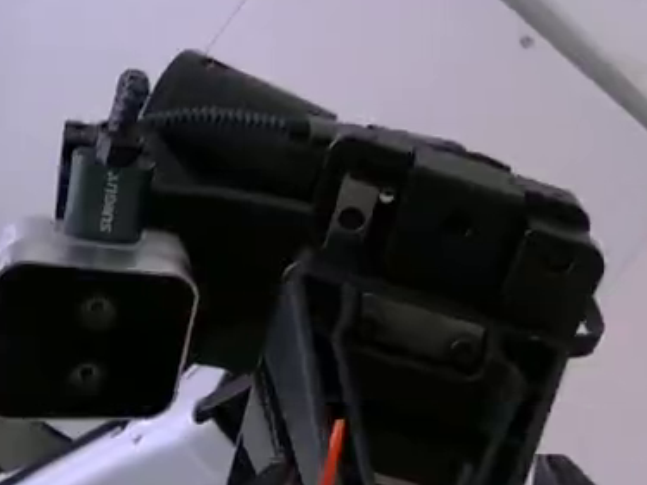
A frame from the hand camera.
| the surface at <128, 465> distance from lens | 29.0 cm. |
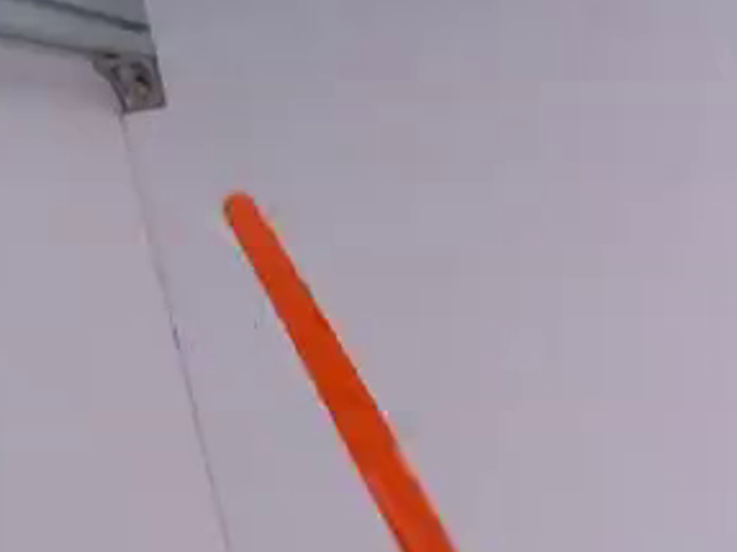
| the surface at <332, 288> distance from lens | 84.1 cm. |
